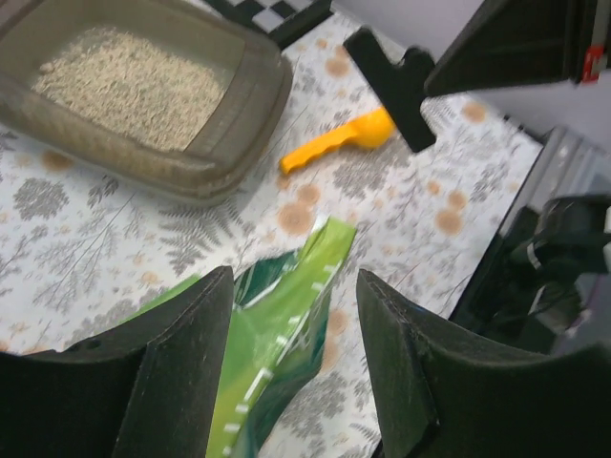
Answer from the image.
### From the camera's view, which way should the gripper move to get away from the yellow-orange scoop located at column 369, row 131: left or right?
left

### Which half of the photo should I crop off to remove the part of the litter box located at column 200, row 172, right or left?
left

